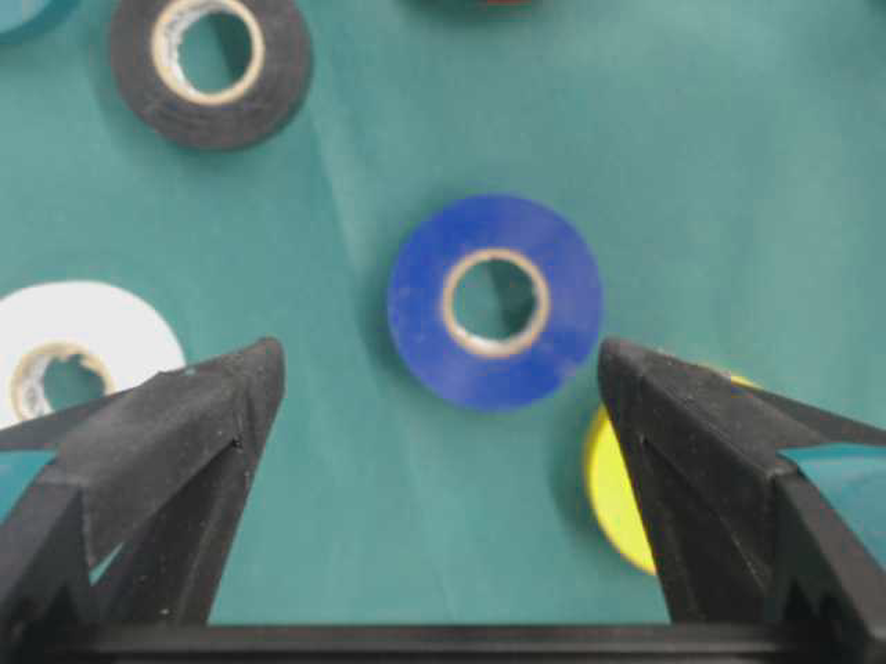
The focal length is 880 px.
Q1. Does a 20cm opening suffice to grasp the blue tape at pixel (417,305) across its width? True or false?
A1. True

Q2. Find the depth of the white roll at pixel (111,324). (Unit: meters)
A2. 0.305m, roughly.

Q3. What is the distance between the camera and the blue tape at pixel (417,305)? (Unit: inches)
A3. Estimated at 12.1in.

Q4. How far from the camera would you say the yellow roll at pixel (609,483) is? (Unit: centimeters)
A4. 31.1cm or so.

